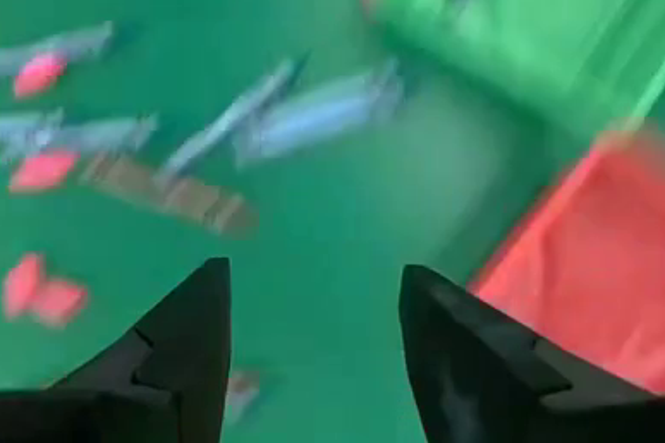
Where would you grab the red bin at (655, 279), its right or left side, to pull it out toward the nearest side edge of the image? Answer: right
Suppose someone pokes the red bin at (655, 279) so it slides right in the picture; does it go away from the centre or toward the centre of the frame? Answer: away from the centre
